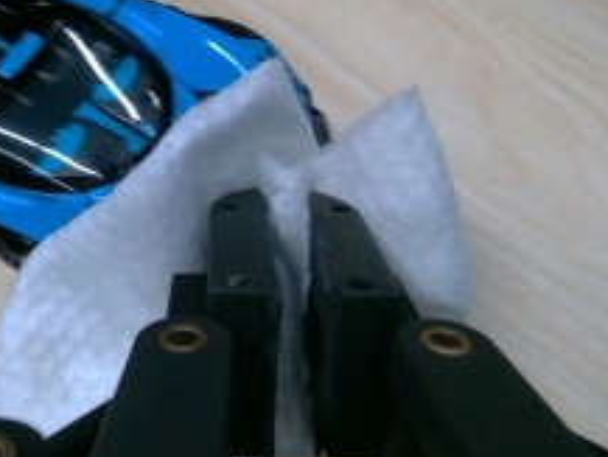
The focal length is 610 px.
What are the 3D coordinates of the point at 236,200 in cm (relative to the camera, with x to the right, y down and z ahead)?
(-1.1, -0.4, 9.5)

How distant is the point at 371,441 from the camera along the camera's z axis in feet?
0.26

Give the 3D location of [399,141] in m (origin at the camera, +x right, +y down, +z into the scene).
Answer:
(0.015, -0.014, 0.103)

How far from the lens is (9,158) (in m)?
0.12

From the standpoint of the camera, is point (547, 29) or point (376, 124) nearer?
point (376, 124)

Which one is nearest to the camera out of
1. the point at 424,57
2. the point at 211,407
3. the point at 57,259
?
the point at 211,407

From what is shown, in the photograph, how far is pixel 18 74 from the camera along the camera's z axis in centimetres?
12.2

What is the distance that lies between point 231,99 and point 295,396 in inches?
1.81

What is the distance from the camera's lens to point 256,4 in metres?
0.16

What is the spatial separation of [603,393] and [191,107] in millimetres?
91

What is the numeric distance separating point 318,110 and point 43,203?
6.2 centimetres

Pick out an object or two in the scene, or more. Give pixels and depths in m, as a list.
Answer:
- white wipe [102, 267]: 0.087 m

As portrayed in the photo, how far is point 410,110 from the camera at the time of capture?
10.7 cm

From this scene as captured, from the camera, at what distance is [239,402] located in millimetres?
74

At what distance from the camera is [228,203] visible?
0.09m

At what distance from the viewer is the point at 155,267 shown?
91 mm

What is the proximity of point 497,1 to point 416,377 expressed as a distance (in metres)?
0.13
